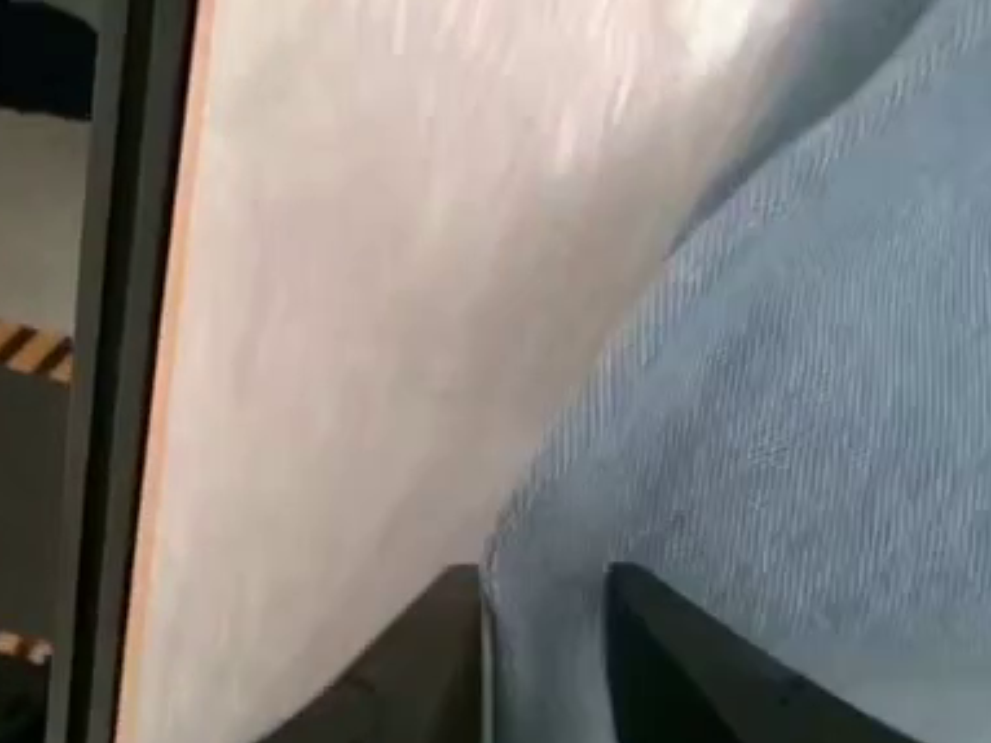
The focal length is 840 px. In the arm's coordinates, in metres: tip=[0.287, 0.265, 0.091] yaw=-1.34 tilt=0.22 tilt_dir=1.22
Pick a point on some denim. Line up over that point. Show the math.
Denim: pixel (976, 381)
Spot straight below the gripper: (578, 453)
Gap right in the image ≈ 0.062 m
Gap up in the image ≈ 0.025 m
Image right, in the arm's axes = (cos(yaw), sin(yaw)) = (cos(-1.34), sin(-1.34)) = (0.229, -0.973)
Image up, in the arm's axes = (-sin(yaw), cos(yaw)) = (0.973, 0.229)
Move = gap right × image right + gap up × image up = 0.062 × (0.229, -0.973) + 0.025 × (0.973, 0.229) = (0.039, -0.055) m
New position = tip + move = (0.287, 0.265) + (0.039, -0.055) = (0.326, 0.210) m
Length of the move = √(0.039² + (-0.055)²) = 0.067 m
Already lined up (within 0.02 m)? 0.067 ≥ 0.02, so no
